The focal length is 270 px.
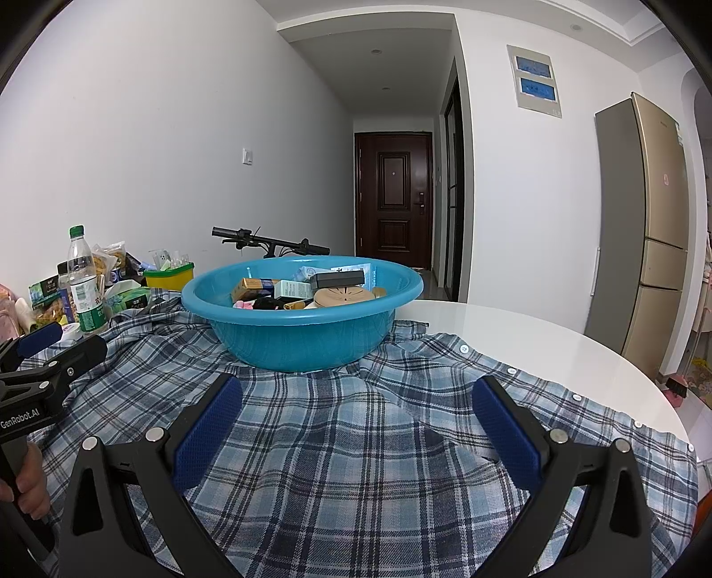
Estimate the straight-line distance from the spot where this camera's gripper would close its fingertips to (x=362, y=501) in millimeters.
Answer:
109

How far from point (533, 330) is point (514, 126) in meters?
1.435

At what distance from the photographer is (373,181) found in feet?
13.058

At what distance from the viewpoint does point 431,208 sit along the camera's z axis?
12.822 feet

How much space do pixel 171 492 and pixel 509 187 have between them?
1.716 m

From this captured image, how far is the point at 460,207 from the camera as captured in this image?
2.329 metres

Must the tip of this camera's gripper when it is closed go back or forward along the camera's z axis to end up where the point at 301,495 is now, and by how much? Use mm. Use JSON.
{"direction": "forward", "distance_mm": 26}

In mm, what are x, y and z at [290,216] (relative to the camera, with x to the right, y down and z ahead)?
(-484, -614, 1987)

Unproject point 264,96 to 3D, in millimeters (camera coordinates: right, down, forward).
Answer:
(-576, -1288, 1339)

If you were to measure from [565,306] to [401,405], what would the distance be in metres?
1.787

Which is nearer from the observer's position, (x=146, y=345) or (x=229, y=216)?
(x=146, y=345)

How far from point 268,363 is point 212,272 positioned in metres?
0.224

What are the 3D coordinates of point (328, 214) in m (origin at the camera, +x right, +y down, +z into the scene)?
(-0.285, -0.897, 2.881)

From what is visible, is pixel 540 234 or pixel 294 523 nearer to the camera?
pixel 294 523

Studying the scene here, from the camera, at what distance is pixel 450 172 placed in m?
2.684

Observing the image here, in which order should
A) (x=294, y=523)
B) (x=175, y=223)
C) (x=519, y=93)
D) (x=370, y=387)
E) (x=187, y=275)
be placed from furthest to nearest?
(x=519, y=93)
(x=175, y=223)
(x=187, y=275)
(x=370, y=387)
(x=294, y=523)

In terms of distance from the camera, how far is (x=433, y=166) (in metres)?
3.684

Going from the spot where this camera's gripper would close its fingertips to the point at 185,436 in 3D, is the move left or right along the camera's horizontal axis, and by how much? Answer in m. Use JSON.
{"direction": "left", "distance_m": 0.051}

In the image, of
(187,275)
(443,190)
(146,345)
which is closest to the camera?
(146,345)

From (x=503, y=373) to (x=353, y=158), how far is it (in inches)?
167.29

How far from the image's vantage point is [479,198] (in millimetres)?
1376

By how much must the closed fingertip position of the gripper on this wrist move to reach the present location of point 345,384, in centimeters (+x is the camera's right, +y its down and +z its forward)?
(-1.0, 5.4, 14.5)

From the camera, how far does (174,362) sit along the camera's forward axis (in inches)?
12.79

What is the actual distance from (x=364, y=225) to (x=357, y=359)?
4.080 m

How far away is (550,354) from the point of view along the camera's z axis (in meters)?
0.337

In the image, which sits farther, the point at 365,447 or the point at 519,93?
the point at 519,93

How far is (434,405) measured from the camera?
260 millimetres
